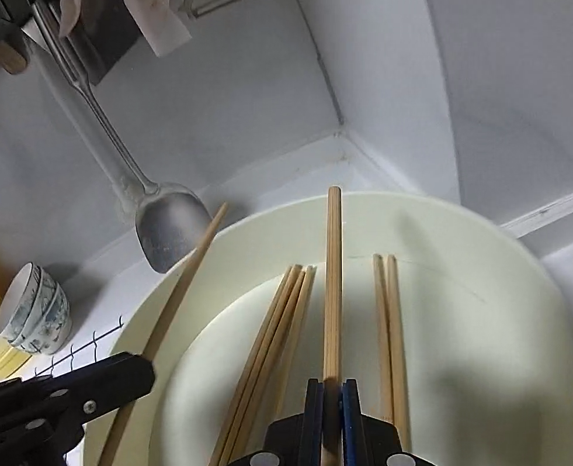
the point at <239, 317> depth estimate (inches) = 11.2
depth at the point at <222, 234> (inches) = 10.9
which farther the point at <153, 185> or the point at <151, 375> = point at <153, 185>
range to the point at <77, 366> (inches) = 14.1
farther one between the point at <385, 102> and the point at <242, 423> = point at <385, 102>
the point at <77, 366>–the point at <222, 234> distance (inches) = 10.4
